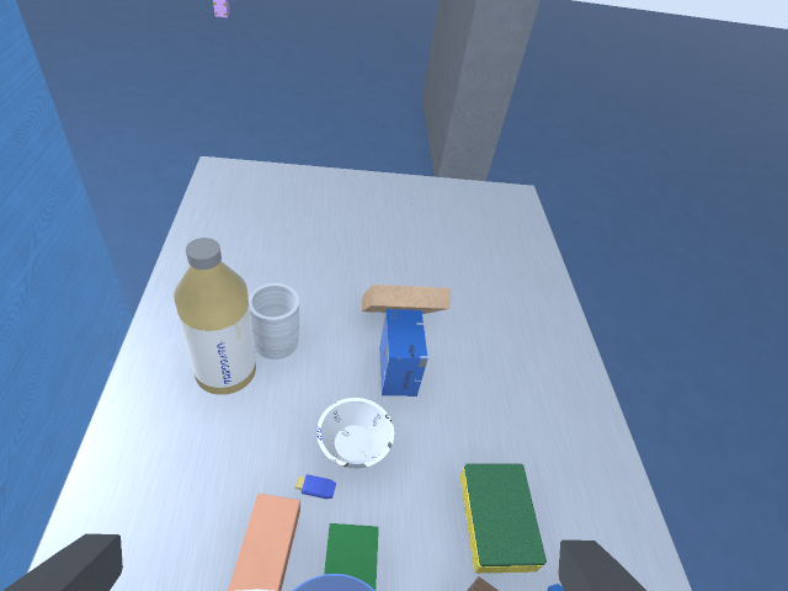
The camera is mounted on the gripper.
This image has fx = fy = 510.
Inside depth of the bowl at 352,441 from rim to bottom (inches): 1.0
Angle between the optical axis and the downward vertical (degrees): 44
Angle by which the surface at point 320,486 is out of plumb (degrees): 89
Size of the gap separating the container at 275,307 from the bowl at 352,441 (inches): 3.9
